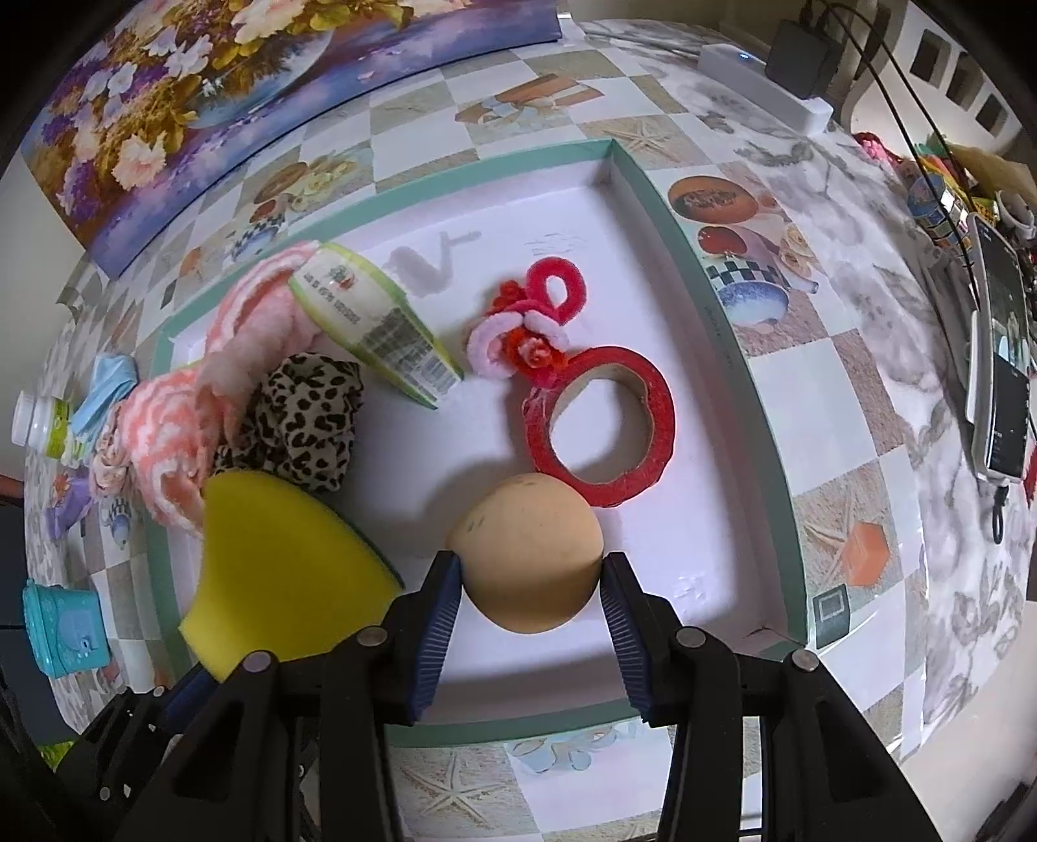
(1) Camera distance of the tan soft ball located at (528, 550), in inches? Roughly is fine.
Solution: about 5 in
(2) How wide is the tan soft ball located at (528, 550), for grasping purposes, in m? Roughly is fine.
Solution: about 0.05 m
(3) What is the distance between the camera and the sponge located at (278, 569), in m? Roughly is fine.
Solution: about 0.10 m
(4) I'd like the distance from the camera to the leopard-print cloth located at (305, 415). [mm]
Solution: about 122 mm
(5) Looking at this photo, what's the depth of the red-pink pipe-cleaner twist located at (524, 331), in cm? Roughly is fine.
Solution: about 12 cm
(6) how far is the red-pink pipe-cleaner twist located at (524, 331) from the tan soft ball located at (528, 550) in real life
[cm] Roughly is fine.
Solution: about 7 cm
